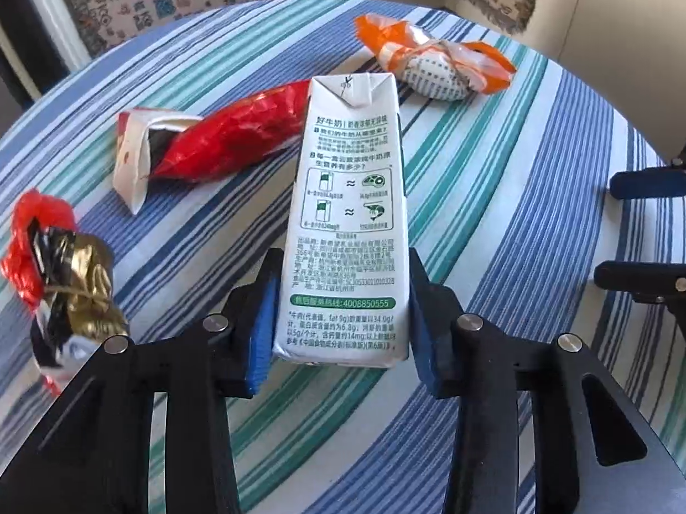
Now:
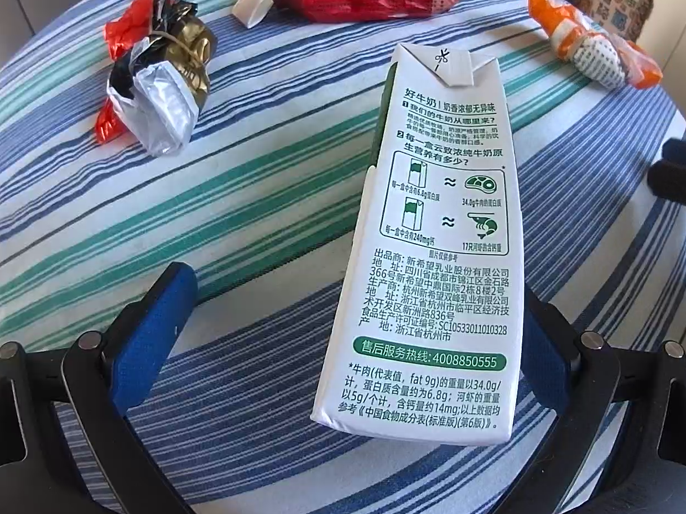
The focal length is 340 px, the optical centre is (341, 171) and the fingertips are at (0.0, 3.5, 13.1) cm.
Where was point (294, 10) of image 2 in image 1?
[173, 179]
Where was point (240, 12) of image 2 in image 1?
[121, 188]
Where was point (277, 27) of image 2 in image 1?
[164, 201]
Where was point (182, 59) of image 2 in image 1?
[87, 312]
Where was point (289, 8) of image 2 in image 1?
[167, 178]
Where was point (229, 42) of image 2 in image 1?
[124, 236]
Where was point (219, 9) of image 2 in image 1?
[101, 179]
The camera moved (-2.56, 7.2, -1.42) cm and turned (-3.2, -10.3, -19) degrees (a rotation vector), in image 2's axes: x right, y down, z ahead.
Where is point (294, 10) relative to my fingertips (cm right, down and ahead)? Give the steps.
In image 1: (173, 179)
Lens distortion: too large to triangulate
Depth ≈ 19.9 cm
Right of the camera ≈ -3.0 cm
Down from the camera ≈ -10.3 cm
Offset = (right, down, depth) - fingertips = (-3.0, -10.3, 19.9) - (0.0, 3.5, 13.1) = (-3.0, -13.8, 6.8) cm
Between the fingers? no
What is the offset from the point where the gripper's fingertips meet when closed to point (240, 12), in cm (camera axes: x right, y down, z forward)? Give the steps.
In image 1: (121, 188)
Lens distortion: too large to triangulate
Depth ≈ 20.9 cm
Right of the camera ≈ -7.0 cm
Down from the camera ≈ -11.0 cm
Offset = (right, down, depth) - fingertips = (-7.0, -11.0, 20.9) - (0.0, 3.5, 13.1) = (-7.0, -14.5, 7.8) cm
Between the fingers? no
